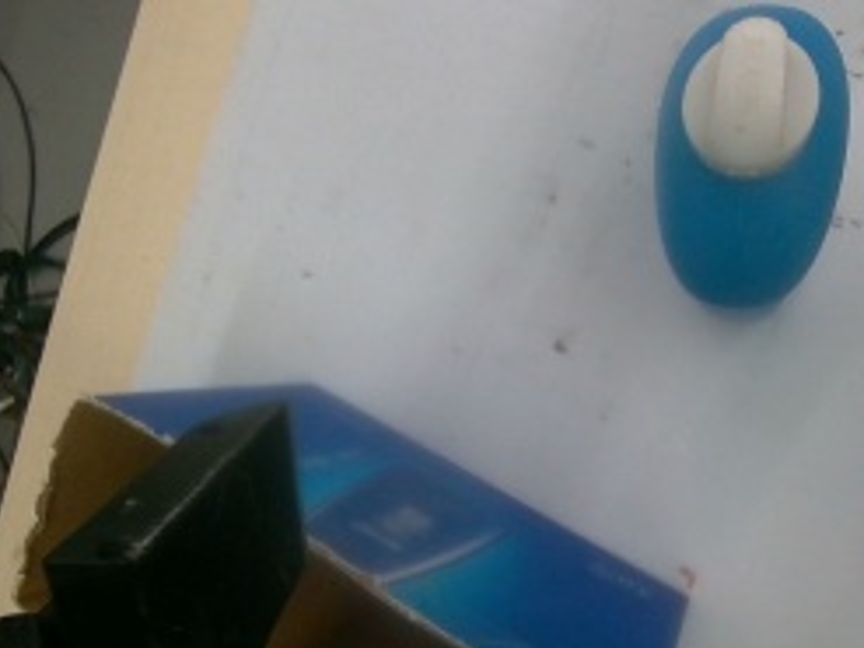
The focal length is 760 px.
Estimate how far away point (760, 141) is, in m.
0.184
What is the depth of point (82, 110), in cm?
133.1
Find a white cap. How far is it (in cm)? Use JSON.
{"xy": [753, 78], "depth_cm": 17.8}
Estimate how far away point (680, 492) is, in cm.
38.7
